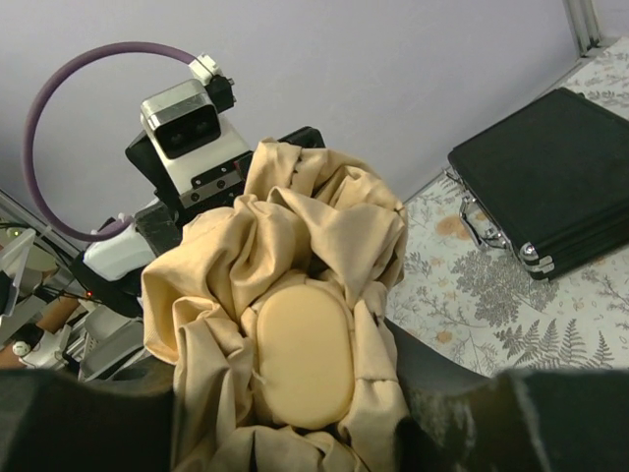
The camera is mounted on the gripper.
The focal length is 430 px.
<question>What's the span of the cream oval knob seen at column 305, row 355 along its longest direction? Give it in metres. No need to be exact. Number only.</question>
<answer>0.03</answer>
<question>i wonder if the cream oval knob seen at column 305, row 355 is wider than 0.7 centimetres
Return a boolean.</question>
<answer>True</answer>
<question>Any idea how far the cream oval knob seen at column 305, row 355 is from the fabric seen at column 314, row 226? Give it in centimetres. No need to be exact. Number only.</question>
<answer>3</answer>
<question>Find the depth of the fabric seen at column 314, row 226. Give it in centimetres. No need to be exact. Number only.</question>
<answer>9</answer>
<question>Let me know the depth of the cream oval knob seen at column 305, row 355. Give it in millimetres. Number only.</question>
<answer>80</answer>
